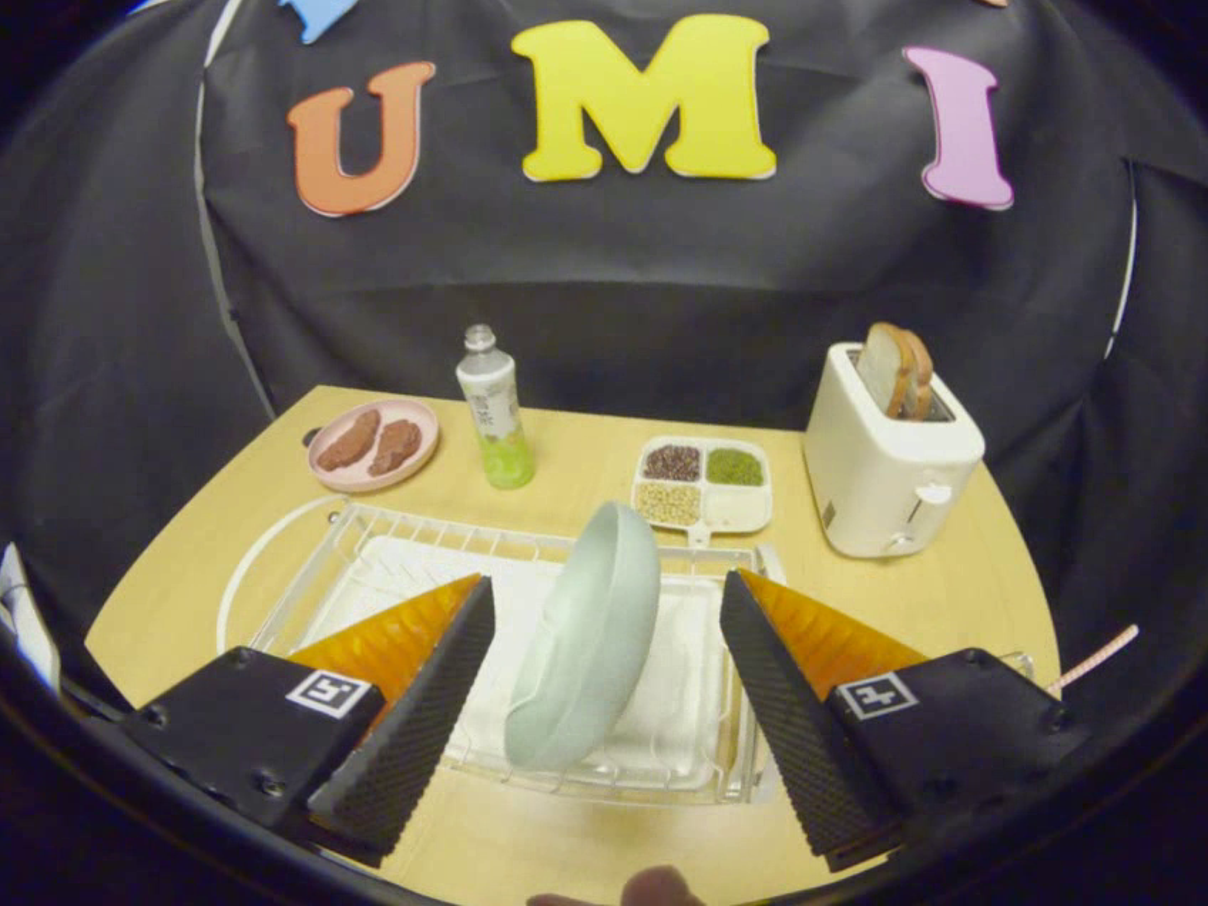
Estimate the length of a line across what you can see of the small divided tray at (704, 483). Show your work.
Actual size ≈ 16.4 cm
Edges: (632, 486), (773, 497)
Size in pixels = √((773 − 632)² + (497 − 486)²) = 141 px
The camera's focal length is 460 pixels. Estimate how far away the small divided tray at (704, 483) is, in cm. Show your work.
Distance from the camera = focal length × actual size ÷ size in pixels = 460 × 16.4 ÷ 141 = 53.5 cm
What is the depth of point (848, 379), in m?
0.43
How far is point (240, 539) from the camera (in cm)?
42.1
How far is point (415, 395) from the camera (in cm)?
79.3
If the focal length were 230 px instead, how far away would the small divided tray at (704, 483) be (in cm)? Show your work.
Distance from the camera = focal length × actual size ÷ size in pixels = 230 × 16.4 ÷ 141 = 26.8 cm
